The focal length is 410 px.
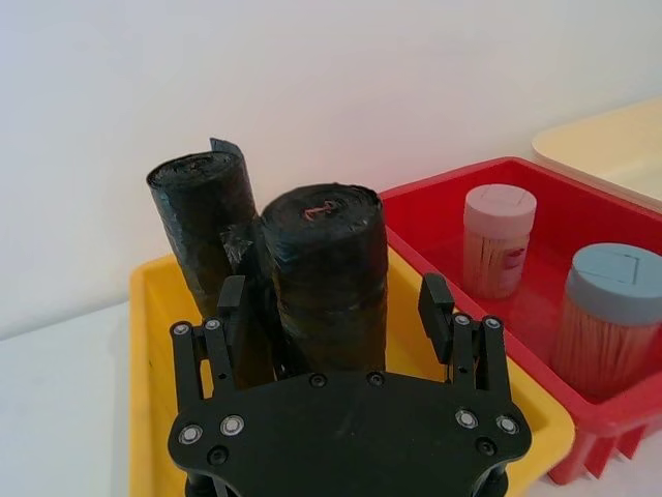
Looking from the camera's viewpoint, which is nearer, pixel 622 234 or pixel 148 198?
pixel 622 234

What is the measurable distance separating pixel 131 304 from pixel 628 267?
301 mm

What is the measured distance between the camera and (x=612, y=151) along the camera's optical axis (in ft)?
1.523

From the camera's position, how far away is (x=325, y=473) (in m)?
0.089

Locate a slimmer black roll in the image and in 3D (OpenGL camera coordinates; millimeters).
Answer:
(202, 222), at (-62, 15, -195)

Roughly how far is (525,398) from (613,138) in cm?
40.9

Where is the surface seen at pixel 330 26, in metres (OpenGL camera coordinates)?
(-0.001, 0.200, -0.357)

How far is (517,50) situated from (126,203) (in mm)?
431

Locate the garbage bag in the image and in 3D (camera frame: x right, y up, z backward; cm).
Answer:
[326,260], at (-0.2, -0.2, -13.7)

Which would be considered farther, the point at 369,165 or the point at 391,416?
the point at 369,165

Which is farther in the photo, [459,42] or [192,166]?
[459,42]

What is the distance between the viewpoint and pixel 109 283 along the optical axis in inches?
15.35

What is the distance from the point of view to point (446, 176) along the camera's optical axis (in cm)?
38.0

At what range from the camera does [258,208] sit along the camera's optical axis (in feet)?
1.347

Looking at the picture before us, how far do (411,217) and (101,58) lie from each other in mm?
282

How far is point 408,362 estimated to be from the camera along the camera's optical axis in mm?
287

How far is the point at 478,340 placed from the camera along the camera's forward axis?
0.148m

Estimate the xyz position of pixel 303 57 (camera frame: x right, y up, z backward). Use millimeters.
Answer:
(-25, 174, -361)

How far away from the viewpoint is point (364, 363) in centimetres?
17.3
